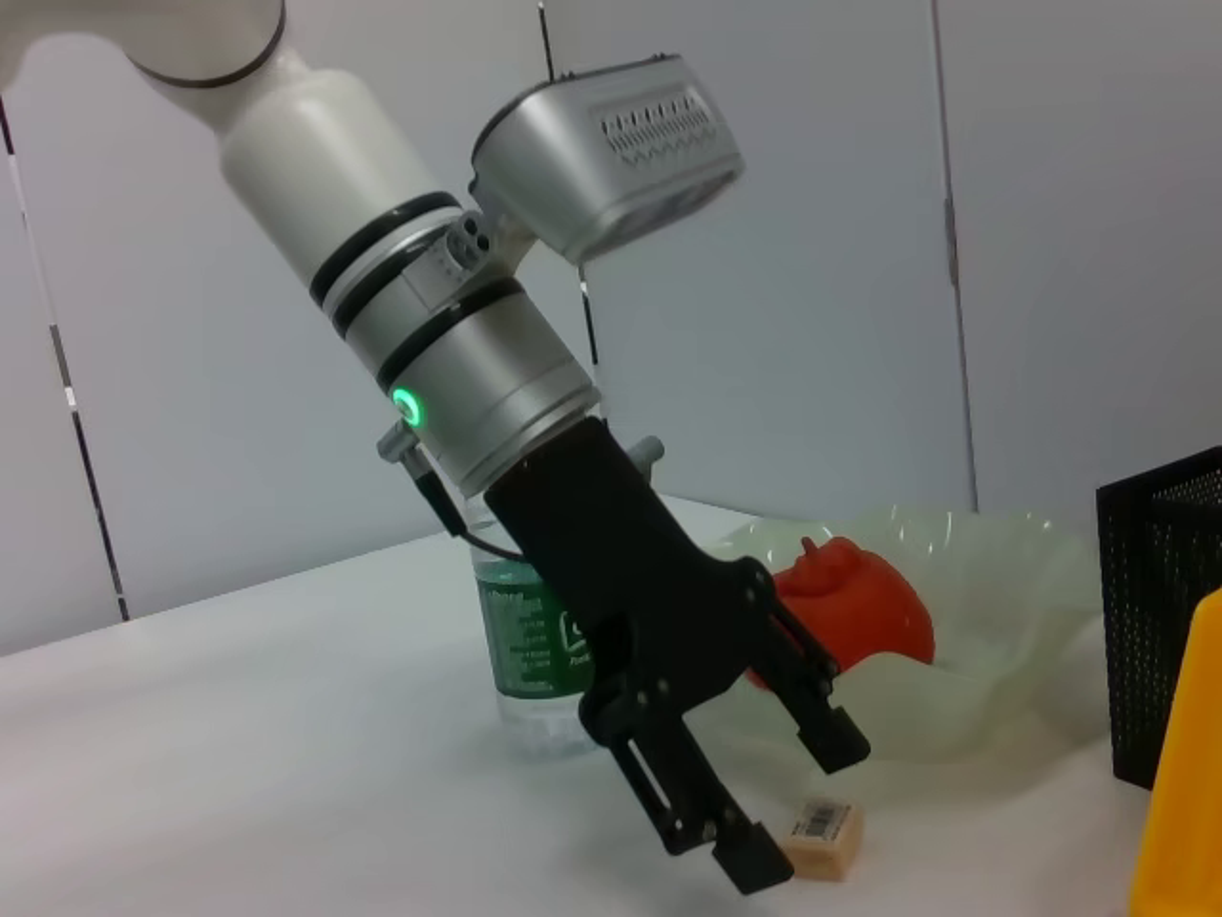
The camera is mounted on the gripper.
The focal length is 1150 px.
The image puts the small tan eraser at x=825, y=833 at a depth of 0.395 m.
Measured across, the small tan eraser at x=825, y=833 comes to 0.026 m.
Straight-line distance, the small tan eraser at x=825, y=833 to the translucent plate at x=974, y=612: 0.197 m.
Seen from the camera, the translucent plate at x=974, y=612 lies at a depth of 0.557 m.
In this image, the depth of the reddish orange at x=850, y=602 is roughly 0.501 m.
